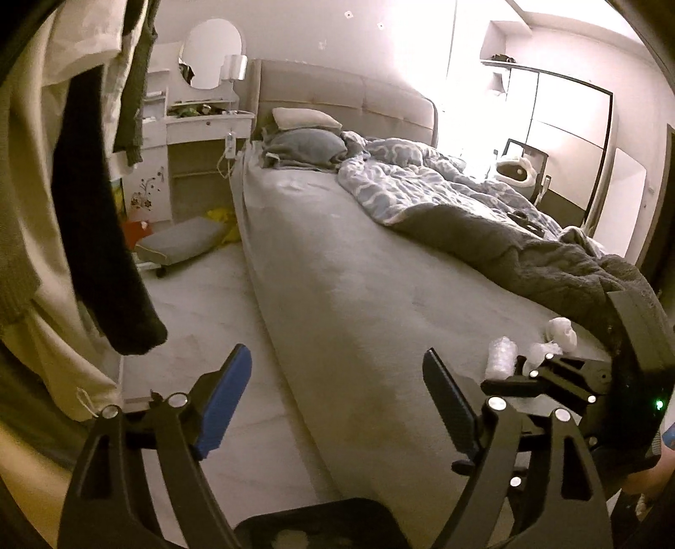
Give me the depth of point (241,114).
45.5 in.
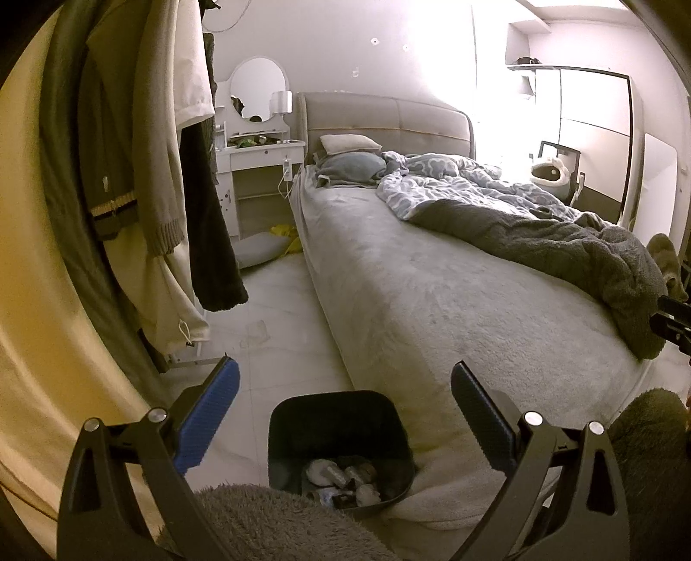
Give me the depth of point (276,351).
36.2 in.
